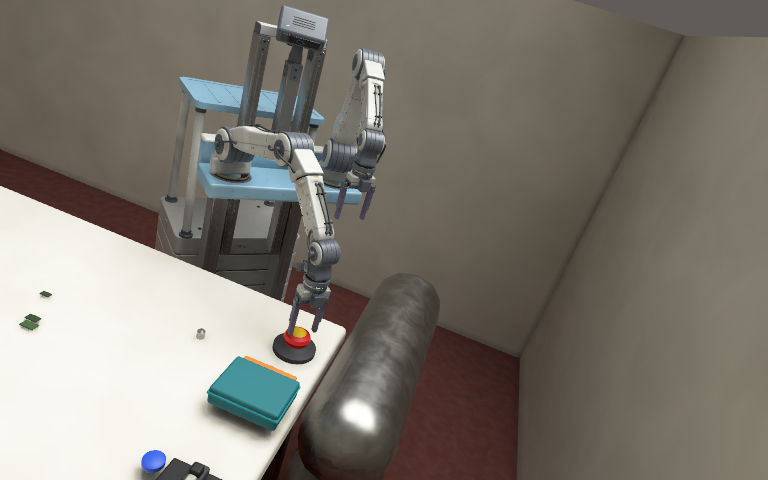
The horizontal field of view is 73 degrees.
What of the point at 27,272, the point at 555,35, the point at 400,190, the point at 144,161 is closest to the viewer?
the point at 27,272

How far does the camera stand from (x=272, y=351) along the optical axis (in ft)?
4.682

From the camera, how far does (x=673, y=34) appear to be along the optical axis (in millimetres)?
2312

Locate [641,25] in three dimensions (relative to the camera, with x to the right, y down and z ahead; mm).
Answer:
(1145, -954, 2330)

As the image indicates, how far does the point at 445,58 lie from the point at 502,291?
129.4 centimetres

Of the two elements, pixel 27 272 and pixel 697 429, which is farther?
pixel 27 272

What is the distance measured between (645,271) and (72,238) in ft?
6.013

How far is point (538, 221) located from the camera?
9.055 feet

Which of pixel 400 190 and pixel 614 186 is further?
pixel 400 190

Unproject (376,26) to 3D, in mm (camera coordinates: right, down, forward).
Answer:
(-37, -1064, 2612)

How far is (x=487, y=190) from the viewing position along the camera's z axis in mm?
2769

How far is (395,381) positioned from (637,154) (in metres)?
1.615

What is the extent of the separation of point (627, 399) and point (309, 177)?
43.14 inches

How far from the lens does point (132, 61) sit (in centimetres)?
301.5

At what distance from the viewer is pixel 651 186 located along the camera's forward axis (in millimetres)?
1988

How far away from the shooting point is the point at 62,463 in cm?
98.5

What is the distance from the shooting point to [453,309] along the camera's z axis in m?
3.072

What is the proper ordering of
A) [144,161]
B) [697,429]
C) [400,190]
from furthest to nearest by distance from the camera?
1. [144,161]
2. [400,190]
3. [697,429]

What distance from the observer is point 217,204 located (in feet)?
6.153

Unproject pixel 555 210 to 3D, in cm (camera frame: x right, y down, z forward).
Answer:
(88.9, -15.3, 271.7)

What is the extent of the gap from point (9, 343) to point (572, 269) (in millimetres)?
2341

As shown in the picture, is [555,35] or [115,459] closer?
[115,459]

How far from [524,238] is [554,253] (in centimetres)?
17.7
